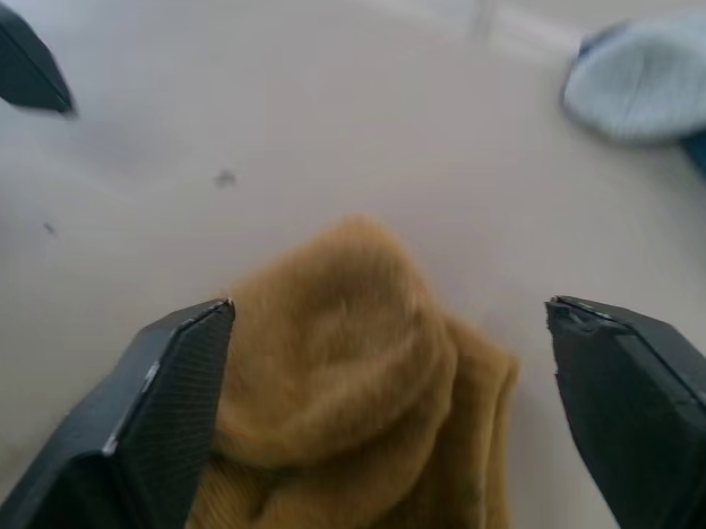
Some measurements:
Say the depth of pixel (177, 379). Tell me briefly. 7cm.
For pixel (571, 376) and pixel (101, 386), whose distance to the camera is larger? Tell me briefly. I'd go with pixel (571, 376).
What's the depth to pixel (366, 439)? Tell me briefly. Approximately 10cm.
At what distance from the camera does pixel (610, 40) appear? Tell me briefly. Its depth is about 23cm.
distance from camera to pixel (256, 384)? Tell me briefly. Estimated at 11cm.
